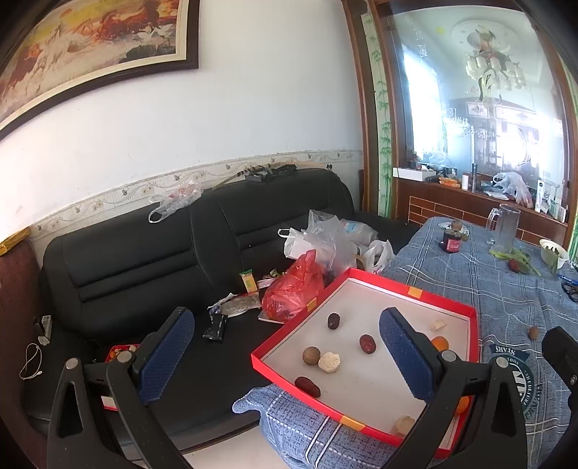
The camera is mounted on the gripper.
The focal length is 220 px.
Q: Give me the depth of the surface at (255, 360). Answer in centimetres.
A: 22.5 centimetres.
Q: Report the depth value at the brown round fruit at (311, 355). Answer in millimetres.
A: 233 millimetres.
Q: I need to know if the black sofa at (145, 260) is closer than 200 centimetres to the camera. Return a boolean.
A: True
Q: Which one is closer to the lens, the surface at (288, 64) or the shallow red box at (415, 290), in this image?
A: The shallow red box at (415, 290).
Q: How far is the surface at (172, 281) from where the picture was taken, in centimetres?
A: 84.1 centimetres.
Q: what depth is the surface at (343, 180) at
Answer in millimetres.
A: 1666 millimetres.
